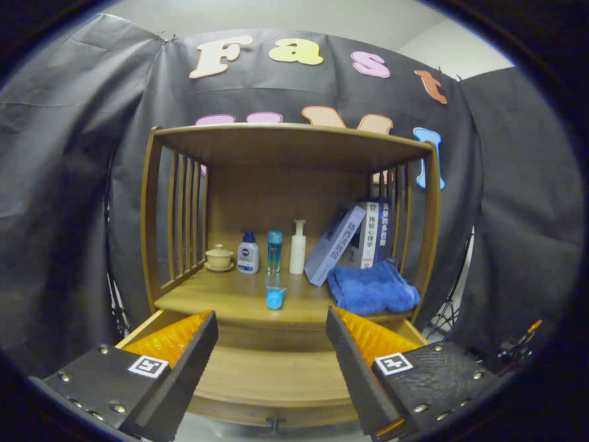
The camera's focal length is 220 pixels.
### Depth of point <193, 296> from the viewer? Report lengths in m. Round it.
about 0.40 m

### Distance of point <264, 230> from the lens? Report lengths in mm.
about 680 mm

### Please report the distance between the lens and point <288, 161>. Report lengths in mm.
about 570 mm

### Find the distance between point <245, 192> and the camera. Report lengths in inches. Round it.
about 26 in

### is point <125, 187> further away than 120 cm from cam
nope

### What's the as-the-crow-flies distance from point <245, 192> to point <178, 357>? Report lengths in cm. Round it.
about 63 cm

